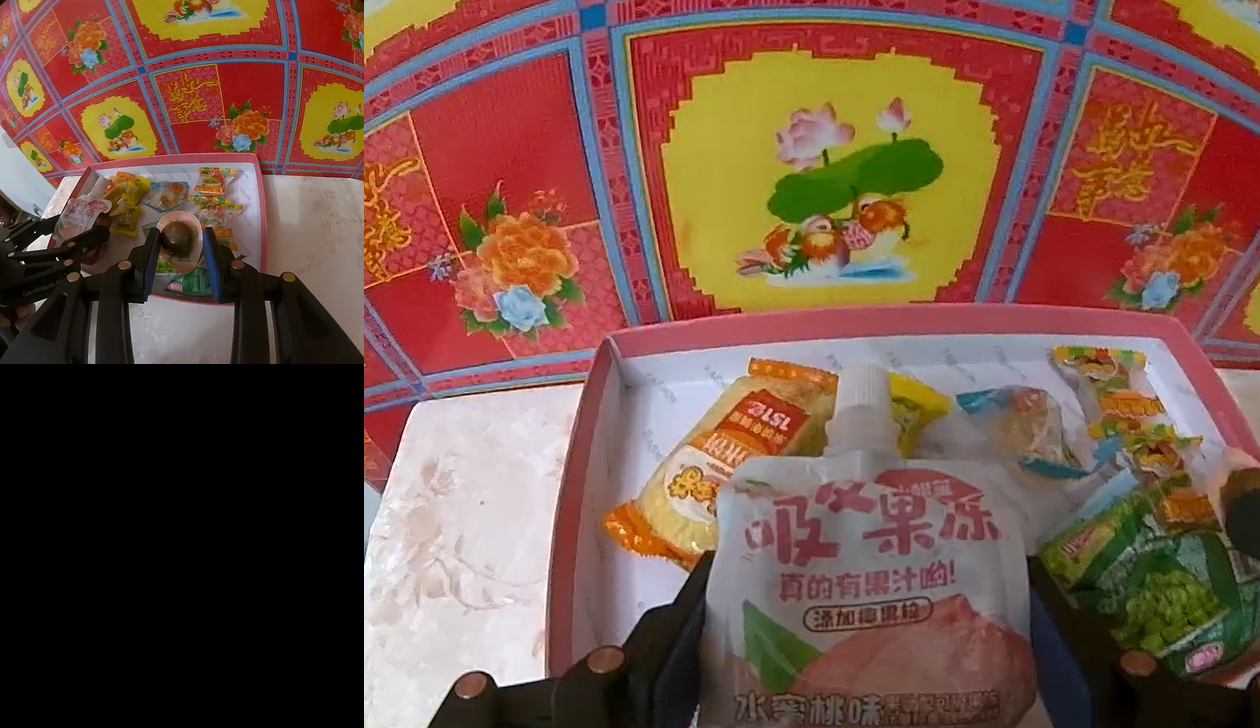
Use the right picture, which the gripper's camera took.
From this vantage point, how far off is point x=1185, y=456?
165 mm.

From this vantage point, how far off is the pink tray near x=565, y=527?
140 mm.

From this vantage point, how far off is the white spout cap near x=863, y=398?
131 mm.

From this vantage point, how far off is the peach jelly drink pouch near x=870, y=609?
88 mm.

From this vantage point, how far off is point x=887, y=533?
99 mm.

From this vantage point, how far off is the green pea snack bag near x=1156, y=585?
116 mm.

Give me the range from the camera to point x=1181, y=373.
207 mm.

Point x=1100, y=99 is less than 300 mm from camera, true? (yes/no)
Yes.

